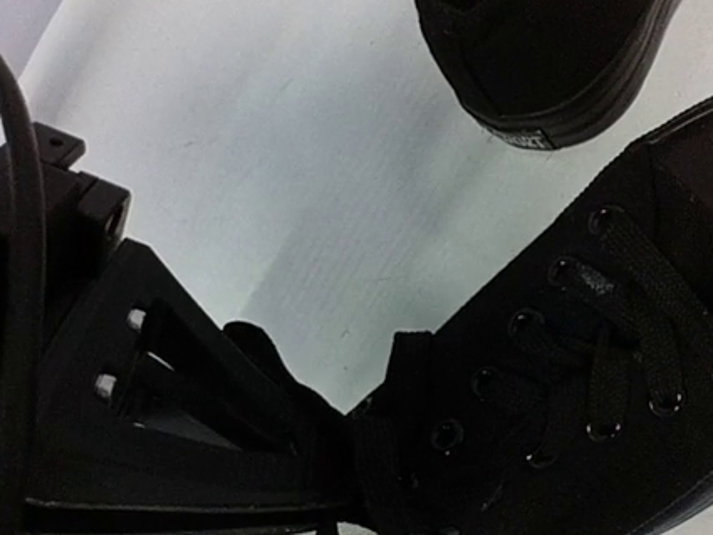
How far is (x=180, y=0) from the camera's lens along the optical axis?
34.9 cm

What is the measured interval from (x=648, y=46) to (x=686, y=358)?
0.109 m

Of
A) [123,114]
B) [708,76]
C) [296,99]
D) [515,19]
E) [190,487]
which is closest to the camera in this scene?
[190,487]

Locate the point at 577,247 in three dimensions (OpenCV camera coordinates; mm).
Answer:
(54, -5, 133)

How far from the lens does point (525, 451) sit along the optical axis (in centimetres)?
12.5

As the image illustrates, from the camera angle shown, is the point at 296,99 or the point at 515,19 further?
the point at 296,99

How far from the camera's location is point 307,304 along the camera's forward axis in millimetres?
231

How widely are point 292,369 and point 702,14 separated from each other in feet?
0.675

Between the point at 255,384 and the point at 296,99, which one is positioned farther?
the point at 296,99

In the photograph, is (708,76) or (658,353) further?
(708,76)

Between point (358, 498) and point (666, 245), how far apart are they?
0.096 m

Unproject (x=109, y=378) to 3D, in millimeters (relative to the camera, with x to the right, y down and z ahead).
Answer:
(-52, 23, 113)

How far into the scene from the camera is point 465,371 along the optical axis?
0.140 metres

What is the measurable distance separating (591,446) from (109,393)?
0.107m

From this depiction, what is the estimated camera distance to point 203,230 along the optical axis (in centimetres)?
27.7

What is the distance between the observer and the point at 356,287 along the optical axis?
0.721ft

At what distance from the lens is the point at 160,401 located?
0.141m

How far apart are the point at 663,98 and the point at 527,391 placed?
4.46 inches

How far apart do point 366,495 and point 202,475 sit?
0.044 meters

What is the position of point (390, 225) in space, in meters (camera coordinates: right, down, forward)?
(0.013, -0.016, 0.217)

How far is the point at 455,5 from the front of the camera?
0.134 metres

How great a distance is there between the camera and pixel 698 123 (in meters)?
0.123

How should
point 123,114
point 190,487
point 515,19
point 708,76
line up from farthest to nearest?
1. point 123,114
2. point 708,76
3. point 515,19
4. point 190,487
